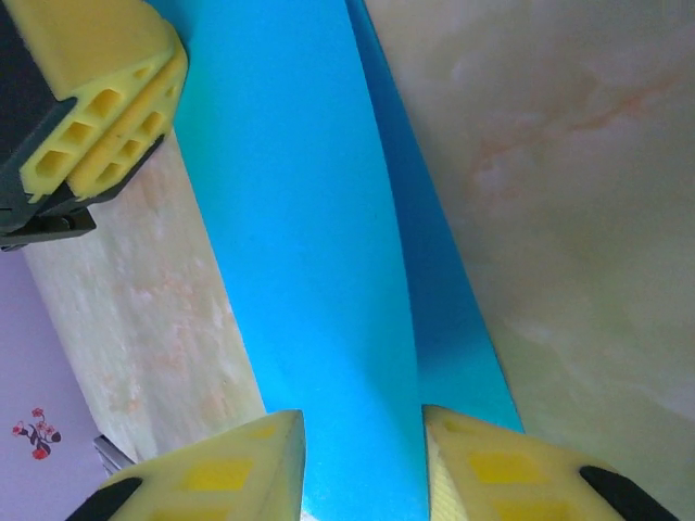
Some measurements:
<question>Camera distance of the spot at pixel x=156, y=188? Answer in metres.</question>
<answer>The camera is 0.188 metres from the spot at pixel x=156, y=188.</answer>
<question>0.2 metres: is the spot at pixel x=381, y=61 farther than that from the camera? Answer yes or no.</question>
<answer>no</answer>
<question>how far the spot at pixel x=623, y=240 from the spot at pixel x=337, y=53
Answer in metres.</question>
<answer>They're about 0.070 metres apart.</answer>
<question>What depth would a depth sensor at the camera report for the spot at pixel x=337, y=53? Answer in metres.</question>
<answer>Looks like 0.096 metres.</answer>
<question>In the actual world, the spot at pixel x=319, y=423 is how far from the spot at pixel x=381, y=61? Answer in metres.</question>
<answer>That's roughly 0.119 metres.</answer>
